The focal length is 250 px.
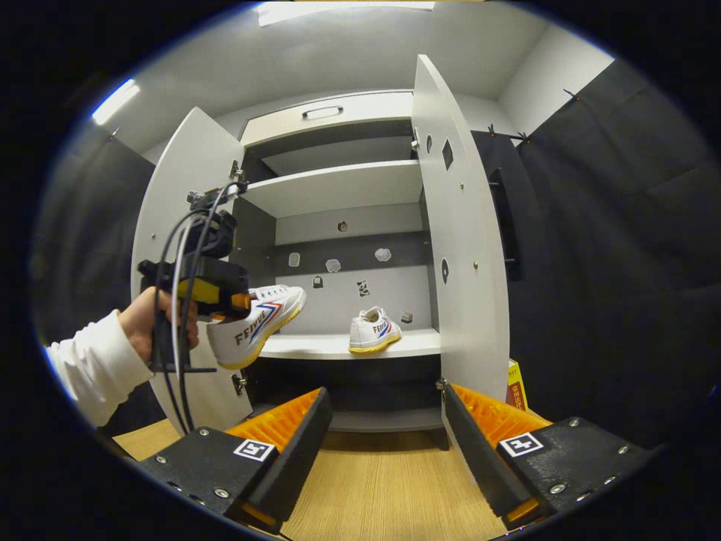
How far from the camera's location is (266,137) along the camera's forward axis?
529 mm

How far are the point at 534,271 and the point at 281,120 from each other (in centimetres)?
108.7

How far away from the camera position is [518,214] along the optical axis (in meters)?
0.834

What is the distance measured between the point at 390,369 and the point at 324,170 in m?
0.687

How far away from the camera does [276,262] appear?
78.8cm

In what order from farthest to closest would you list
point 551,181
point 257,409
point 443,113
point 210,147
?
point 551,181 > point 257,409 > point 210,147 > point 443,113

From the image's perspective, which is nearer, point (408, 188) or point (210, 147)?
point (210, 147)

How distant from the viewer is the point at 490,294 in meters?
0.187

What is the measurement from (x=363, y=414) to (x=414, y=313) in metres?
0.378

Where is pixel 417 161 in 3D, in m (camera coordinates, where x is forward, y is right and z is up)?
(0.488, 0.124, 0.284)

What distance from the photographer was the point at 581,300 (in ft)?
1.973

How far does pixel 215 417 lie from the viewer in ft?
1.196

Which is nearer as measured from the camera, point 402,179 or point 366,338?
point 366,338

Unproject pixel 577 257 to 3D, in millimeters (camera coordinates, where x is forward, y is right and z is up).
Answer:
(629, 818, 65)

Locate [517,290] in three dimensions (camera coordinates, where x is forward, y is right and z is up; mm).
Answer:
(793, 611, -86)

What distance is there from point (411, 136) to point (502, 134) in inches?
30.76

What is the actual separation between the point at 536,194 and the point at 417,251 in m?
0.706

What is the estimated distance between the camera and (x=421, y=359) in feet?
2.332

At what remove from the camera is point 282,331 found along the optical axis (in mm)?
764

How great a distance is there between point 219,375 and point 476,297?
54.6 centimetres

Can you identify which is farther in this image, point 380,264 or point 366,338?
point 380,264

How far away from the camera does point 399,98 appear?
50.1 centimetres

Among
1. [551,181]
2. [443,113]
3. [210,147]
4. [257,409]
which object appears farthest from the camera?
[551,181]
